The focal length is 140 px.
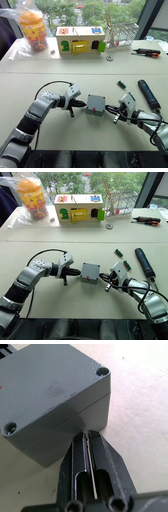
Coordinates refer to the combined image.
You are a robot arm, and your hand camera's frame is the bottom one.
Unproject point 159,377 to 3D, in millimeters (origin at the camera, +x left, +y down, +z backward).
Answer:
(-84, -56, -155)

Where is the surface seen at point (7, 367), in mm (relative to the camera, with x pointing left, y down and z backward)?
(55, -44, -95)

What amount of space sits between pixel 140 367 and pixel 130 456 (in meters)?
0.112

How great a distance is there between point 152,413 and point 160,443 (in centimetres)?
3.1

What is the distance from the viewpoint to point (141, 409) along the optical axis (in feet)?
0.447

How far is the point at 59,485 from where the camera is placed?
2.44 inches

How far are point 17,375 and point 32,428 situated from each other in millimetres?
44

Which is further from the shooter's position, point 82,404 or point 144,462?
point 144,462

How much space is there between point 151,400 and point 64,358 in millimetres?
97

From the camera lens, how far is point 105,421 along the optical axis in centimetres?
11.2

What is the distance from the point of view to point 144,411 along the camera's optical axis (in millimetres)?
135

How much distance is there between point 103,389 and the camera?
0.084m

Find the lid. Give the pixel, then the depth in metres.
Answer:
[45,390], 0.077 metres

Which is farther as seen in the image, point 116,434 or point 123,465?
point 116,434

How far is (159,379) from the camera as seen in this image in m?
0.154

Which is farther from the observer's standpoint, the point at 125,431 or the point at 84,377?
the point at 125,431

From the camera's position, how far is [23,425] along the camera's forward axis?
6.6 centimetres

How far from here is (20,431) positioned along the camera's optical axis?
6.6 centimetres
